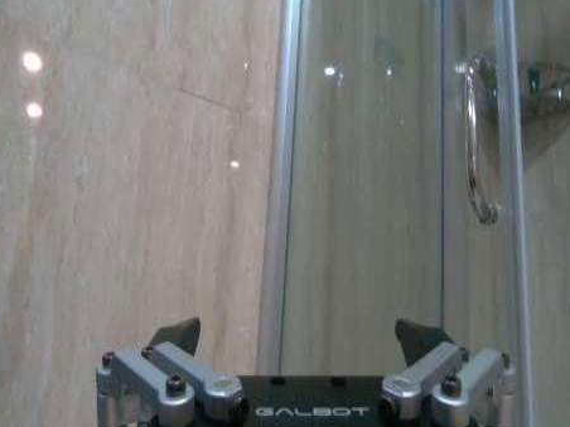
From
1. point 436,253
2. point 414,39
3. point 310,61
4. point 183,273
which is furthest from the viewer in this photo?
point 310,61

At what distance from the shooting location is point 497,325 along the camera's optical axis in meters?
0.482

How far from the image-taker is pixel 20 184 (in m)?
0.620

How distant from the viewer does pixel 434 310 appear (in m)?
0.526

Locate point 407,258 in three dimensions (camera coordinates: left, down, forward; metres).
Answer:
(-0.174, 0.047, 0.577)

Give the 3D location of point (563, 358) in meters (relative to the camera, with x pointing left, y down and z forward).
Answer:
(-0.768, 0.299, 1.140)

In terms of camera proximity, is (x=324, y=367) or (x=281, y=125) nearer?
(x=324, y=367)

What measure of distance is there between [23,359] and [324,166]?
0.545 m

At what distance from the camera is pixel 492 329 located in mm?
484

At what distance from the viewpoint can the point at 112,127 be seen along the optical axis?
0.699 metres

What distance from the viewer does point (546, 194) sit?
48.69 inches

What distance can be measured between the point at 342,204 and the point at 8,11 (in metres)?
0.590

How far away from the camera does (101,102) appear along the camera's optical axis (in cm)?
69.3

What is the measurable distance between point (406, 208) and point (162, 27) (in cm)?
51.2

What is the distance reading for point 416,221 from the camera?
57.4cm

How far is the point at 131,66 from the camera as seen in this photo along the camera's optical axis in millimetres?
725

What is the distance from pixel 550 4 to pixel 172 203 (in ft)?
4.194

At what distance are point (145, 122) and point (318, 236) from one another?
0.349 metres

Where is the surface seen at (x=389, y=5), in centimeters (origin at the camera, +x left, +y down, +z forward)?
(-17.9, -26.7, 69.1)

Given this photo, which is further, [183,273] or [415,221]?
[183,273]

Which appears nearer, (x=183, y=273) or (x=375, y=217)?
(x=375, y=217)

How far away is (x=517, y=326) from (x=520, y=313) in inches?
0.48

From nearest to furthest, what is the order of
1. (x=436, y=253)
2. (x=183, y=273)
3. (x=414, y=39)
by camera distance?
(x=436, y=253) → (x=414, y=39) → (x=183, y=273)
